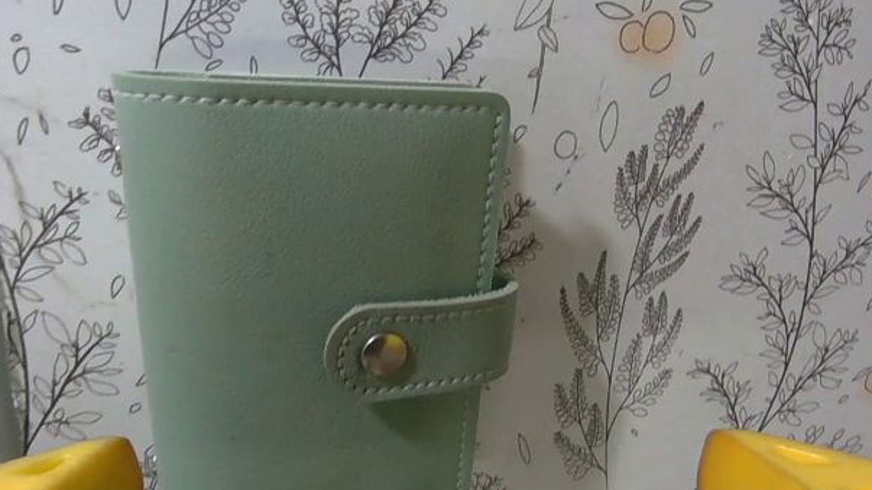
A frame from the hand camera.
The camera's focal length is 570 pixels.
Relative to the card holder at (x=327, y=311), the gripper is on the right.
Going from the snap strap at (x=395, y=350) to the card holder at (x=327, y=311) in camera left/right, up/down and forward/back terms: 13 mm left, 8 mm up and 3 mm back.
